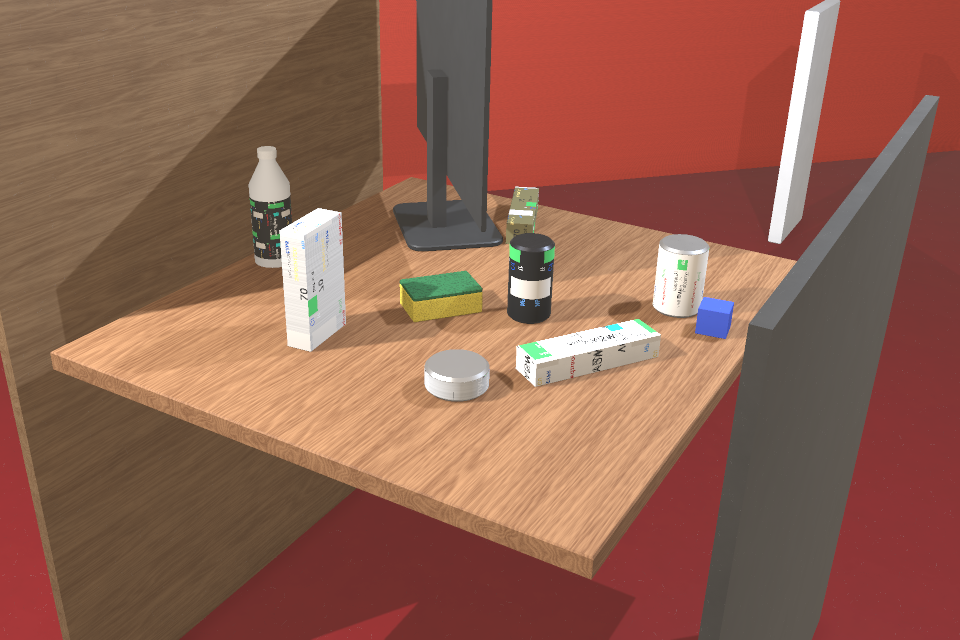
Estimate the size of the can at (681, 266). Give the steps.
Real size ≈ 12.5 cm
Edges: (676, 317), (685, 235)
Size in pixels = sqrt((685 - 676)^2 + (317 - 235)^2) = 82 px
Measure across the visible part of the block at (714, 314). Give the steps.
Real size ≈ 5.5 cm
Edges: (711, 335), (717, 299)
Size in pixels = sqrt((717 - 711)^2 + (335 - 299)^2) = 36 px
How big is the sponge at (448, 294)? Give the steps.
Real size ≈ 12.5 cm
Edges: (400, 302), (482, 290)
Size in pixels = sqrt((482 - 400)^2 + (302 - 290)^2) = 83 px
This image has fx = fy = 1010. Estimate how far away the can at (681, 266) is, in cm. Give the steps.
Distance from the camera = focal length * real size / size in pixels = 1010 * 12.5 / 82 = 154.0 cm
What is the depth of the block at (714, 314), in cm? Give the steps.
Distance from the camera = focal length * real size / size in pixels = 1010 * 5.5 / 36 = 154.3 cm
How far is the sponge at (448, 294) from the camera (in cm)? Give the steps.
Distance from the camera = focal length * real size / size in pixels = 1010 * 12.5 / 83 = 152.1 cm
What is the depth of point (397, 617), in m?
1.994
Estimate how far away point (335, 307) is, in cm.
145.0
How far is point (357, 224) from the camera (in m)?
1.847
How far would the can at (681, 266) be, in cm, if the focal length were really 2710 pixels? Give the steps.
Distance from the camera = focal length * real size / size in pixels = 2710 * 12.5 / 82 = 413.1 cm
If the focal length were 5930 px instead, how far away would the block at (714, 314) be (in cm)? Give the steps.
Distance from the camera = focal length * real size / size in pixels = 5930 * 5.5 / 36 = 906.0 cm
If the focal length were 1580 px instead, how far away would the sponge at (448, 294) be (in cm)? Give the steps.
Distance from the camera = focal length * real size / size in pixels = 1580 * 12.5 / 83 = 238.0 cm
